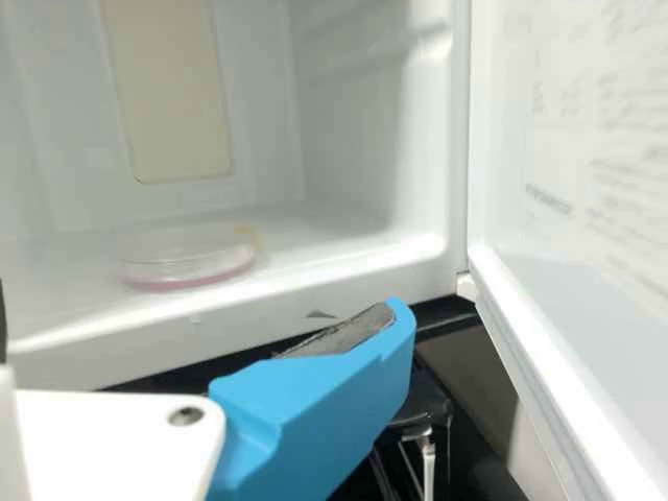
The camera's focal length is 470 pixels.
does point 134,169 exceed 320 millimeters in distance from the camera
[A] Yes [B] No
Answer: [A] Yes
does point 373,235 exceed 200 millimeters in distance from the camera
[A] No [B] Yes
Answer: [B] Yes
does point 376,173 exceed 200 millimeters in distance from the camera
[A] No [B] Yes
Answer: [B] Yes
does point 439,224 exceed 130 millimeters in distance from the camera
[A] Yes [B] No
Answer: [A] Yes
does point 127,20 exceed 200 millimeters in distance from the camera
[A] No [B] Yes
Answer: [B] Yes
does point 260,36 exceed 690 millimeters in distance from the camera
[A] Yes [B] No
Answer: [B] No
